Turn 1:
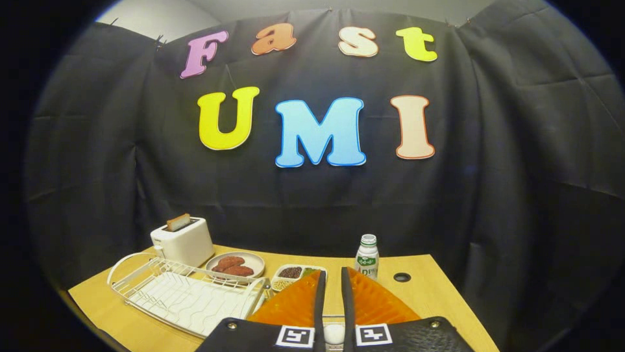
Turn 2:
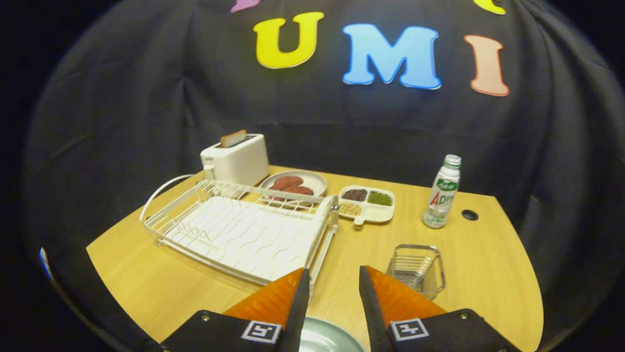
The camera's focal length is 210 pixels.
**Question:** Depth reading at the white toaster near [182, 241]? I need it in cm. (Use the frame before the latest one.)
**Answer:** 52.9 centimeters

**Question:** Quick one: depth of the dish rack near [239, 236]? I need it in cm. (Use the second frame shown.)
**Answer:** 43.1 centimeters

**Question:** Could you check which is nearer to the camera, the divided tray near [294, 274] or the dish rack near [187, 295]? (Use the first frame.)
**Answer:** the dish rack

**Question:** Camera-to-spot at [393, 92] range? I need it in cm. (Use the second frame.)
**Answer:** 63.5 centimeters

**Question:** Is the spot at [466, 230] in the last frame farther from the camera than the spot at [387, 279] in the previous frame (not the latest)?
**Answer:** no

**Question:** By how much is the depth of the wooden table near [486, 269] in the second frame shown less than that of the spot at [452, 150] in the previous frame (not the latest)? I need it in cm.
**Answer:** 43.3 centimeters

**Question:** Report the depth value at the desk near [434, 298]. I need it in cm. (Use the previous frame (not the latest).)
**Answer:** 39.5 centimeters

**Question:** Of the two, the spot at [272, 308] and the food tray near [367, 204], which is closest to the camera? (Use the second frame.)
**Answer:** the spot at [272, 308]

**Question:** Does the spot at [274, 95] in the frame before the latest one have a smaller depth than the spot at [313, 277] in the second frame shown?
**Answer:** no

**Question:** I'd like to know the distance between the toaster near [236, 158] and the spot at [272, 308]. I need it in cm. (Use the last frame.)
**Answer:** 52.8 centimeters

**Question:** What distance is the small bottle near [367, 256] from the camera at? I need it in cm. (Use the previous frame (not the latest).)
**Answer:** 44.6 centimeters

